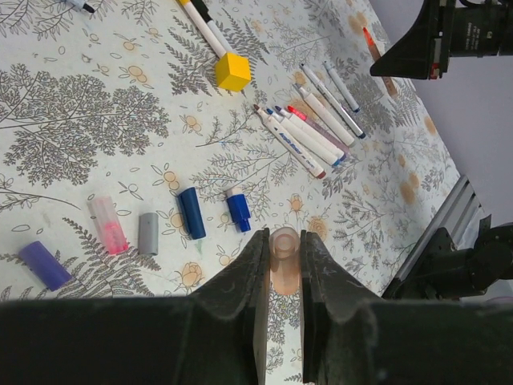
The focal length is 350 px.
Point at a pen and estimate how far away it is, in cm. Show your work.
Location: (319, 84)
Edge pixels: (302, 64), (362, 137)
Size in pixels = sqrt((362 - 302)^2 + (137 - 64)^2) = 94 px
Real size ≈ 12.8 cm
Depth = focal length * real size / size in pixels = 350 * 12.8 / 94 = 47.7 cm
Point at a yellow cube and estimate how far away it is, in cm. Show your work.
Location: (232, 67)
Edge pixels: (215, 66), (251, 78)
Size in pixels = sqrt((251 - 215)^2 + (78 - 66)^2) = 38 px
Real size ≈ 3.9 cm
Depth = focal length * real size / size in pixels = 350 * 3.9 / 38 = 35.9 cm
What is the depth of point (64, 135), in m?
0.239
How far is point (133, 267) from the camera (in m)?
0.242
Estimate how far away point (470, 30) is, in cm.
40.0
